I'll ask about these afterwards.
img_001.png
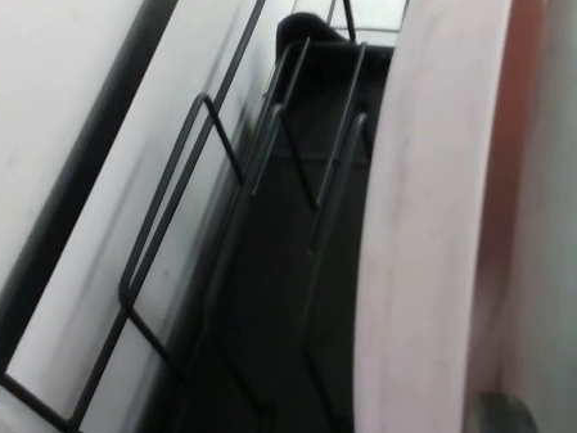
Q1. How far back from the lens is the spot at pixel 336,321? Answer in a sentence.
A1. Its depth is about 318 millimetres.

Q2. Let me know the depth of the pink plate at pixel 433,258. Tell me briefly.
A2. Looks like 126 millimetres.

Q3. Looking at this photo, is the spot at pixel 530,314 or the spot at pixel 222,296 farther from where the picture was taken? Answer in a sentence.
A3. It would be the spot at pixel 222,296.

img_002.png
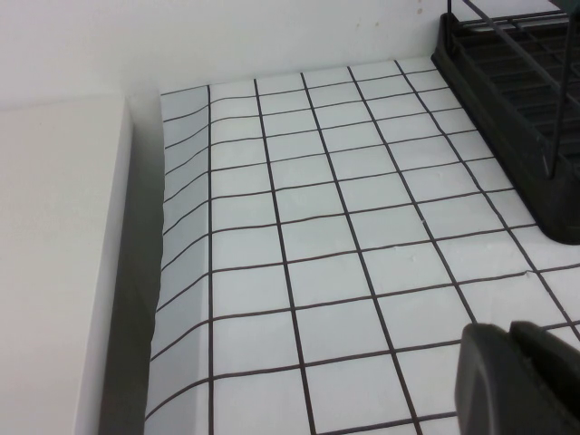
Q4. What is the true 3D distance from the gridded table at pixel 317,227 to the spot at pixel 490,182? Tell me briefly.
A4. Looks like 136 millimetres.

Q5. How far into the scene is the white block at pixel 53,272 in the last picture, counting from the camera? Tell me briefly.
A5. Estimated at 378 millimetres.

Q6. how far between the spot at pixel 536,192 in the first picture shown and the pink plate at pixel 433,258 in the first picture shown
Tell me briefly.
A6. Estimated: 23 millimetres.

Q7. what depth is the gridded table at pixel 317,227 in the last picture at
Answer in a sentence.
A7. It's 392 millimetres away.

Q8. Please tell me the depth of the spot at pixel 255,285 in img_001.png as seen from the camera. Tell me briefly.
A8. Close to 336 millimetres.

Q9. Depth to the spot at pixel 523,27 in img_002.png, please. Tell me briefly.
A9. Roughly 576 millimetres.

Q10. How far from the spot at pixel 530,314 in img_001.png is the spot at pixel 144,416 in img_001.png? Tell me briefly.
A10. Close to 210 millimetres.

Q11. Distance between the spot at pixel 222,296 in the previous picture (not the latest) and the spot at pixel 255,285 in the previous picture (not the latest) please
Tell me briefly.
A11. roughly 14 millimetres

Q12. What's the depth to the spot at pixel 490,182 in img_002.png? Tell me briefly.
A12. 413 millimetres or so.

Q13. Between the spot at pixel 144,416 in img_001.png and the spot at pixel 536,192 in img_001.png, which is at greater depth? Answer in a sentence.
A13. The spot at pixel 144,416 in img_001.png is further.

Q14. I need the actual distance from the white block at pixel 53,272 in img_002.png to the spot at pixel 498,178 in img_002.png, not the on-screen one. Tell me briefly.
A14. Best guess: 326 millimetres.

